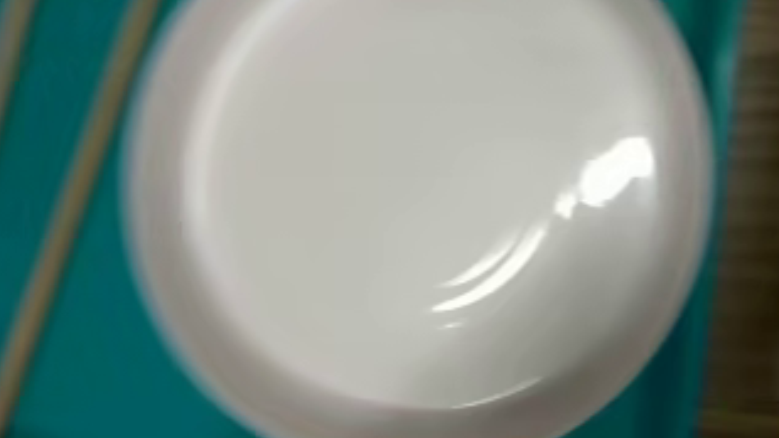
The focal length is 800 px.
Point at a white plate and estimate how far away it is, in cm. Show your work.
Pixel: (418, 151)
Opposite edges: (129, 177), (708, 177)
Apparent size = 708 - 129 = 579 px
Actual size: about 18.6 cm
Distance from the camera = focal length * actual size / apparent size = 800 * 18.6 / 579 = 25.7 cm
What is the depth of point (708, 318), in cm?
24.4
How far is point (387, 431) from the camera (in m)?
0.253
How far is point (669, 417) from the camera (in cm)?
24.3
